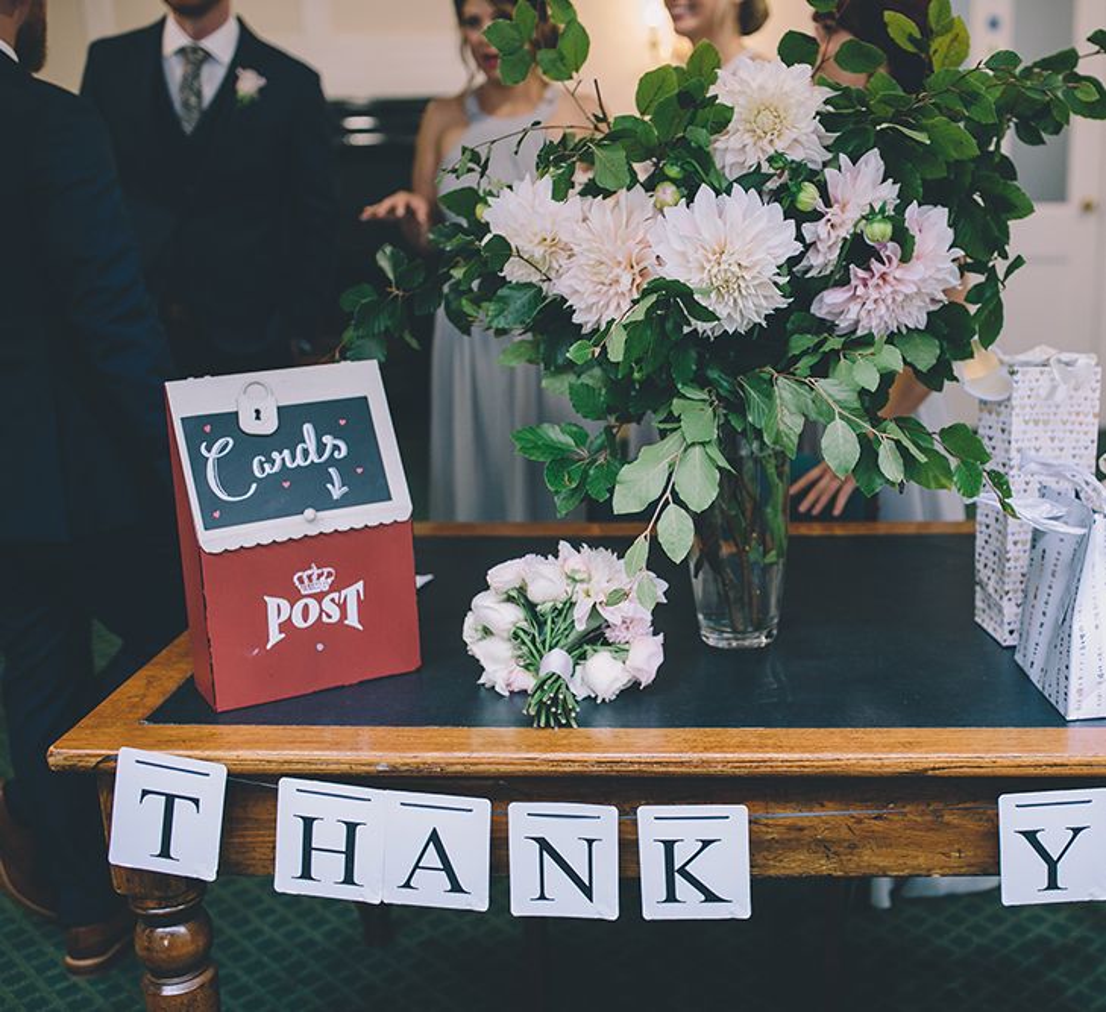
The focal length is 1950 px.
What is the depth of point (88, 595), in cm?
269.4
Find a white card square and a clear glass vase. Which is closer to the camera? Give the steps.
White card square: at (167, 814), depth ~ 186.4 cm
Clear glass vase: at (742, 550), depth ~ 207.4 cm
Comparison: 186.4 < 207.4
Answer: white card square
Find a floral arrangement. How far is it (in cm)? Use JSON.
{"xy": [565, 630], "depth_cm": 194.4}
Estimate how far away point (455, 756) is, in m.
1.835
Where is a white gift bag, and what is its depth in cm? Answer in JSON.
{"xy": [1012, 434], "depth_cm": 206.1}
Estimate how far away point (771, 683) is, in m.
2.002
